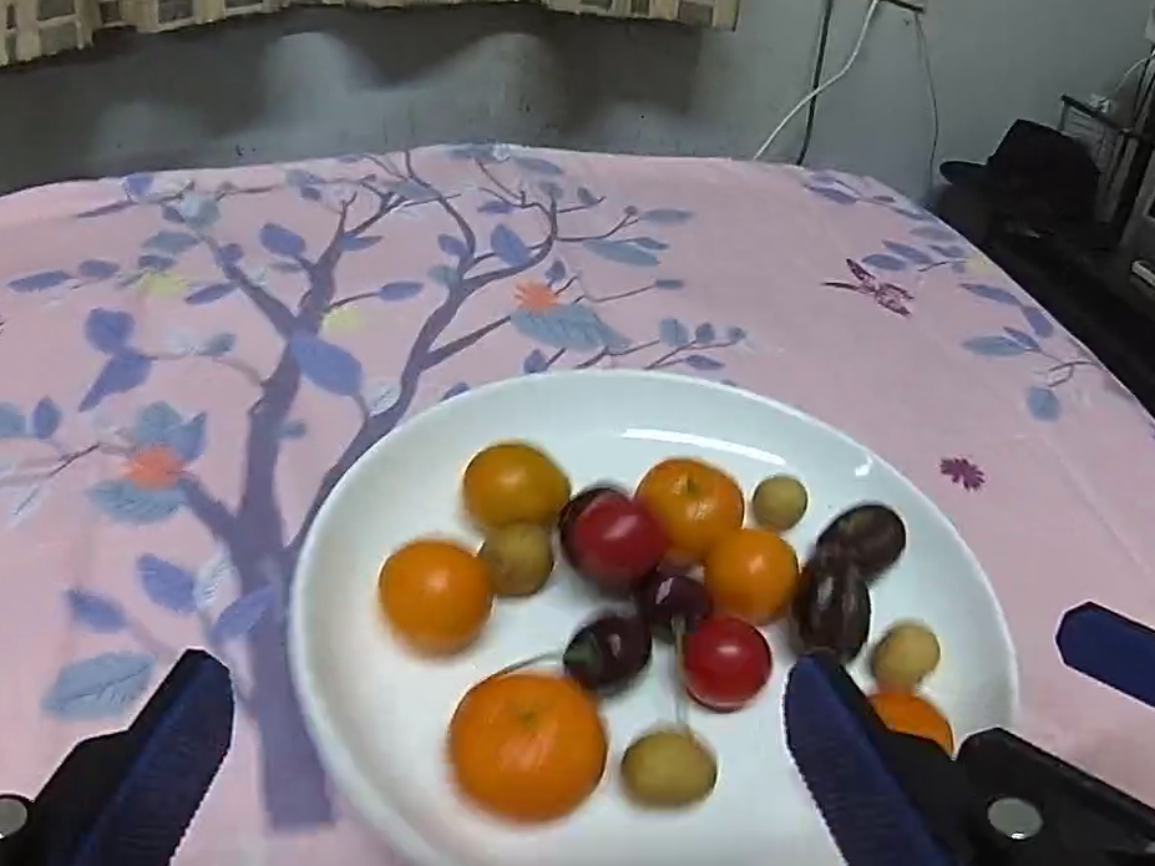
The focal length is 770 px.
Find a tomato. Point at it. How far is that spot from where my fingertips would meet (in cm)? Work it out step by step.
Where the fingertips would meet: pixel (505, 658), depth ≈ 13.1 cm
Tomato: pixel (728, 658), depth ≈ 22.9 cm
Forward = object depth - fingertip depth = 22.9 - 13.1 = 9.8 cm
Right of the fingertips ≈ 7.0 cm
Down from the fingertips ≈ 2.8 cm
Straight-line distance = √(forward² + right² + down²) = √(9.8² + 7.0² + 2.8²) = 12.4 cm
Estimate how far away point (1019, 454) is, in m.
0.364
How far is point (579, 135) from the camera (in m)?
1.021
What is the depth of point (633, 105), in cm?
100.8
